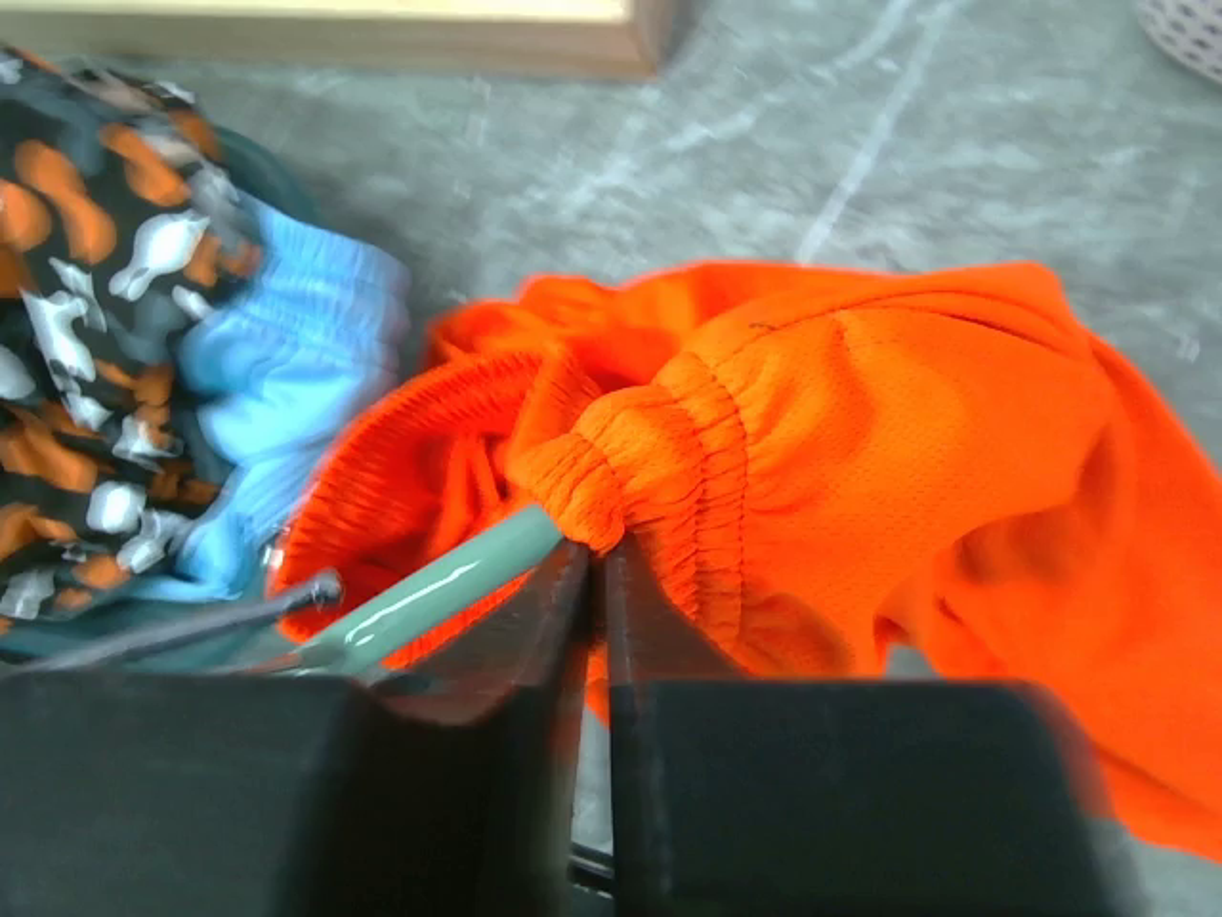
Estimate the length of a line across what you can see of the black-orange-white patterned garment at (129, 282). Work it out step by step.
Physical span ≈ 22.4 cm
Edge pixels: (129, 81), (129, 581)
Span in pixels = 581 − 81 = 500 px
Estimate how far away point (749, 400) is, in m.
0.153
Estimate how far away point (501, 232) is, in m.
0.384
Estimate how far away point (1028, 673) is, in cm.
28.1
